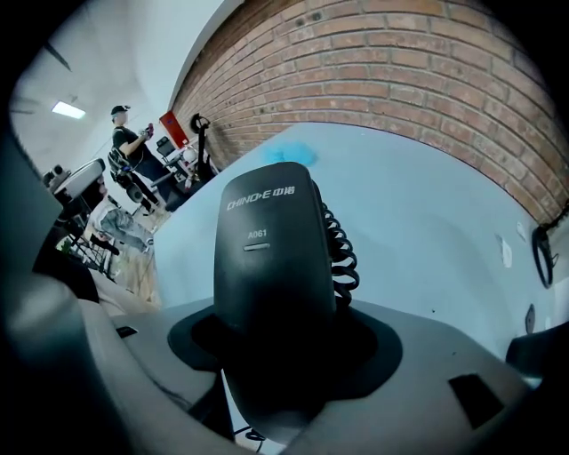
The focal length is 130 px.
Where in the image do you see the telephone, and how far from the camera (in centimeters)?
[271, 258], 8.3 centimeters

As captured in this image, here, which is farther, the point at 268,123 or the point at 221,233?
the point at 268,123

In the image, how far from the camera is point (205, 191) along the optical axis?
39.3 centimetres

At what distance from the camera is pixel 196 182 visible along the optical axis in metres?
1.289

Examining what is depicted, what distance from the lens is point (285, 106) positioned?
1.764ft

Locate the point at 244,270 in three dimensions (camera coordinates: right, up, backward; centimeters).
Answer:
(-2.6, -2.8, -8.5)

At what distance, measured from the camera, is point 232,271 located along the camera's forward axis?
0.086 meters

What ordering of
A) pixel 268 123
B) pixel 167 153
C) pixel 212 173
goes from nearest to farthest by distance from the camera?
pixel 268 123 → pixel 212 173 → pixel 167 153

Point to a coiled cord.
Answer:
(344,256)

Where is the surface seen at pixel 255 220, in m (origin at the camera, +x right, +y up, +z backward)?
(-0.019, 0.005, -0.090)

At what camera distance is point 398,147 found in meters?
0.287

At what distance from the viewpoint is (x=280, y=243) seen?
8.4 cm

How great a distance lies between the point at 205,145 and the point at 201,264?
2222 mm

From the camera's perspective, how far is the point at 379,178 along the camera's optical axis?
9.62 inches

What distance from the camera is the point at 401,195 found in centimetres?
20.7

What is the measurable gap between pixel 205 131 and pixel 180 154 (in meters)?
0.430

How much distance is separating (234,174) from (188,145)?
1.775m

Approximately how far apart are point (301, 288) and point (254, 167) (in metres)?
0.397

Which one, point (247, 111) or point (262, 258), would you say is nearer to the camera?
point (262, 258)
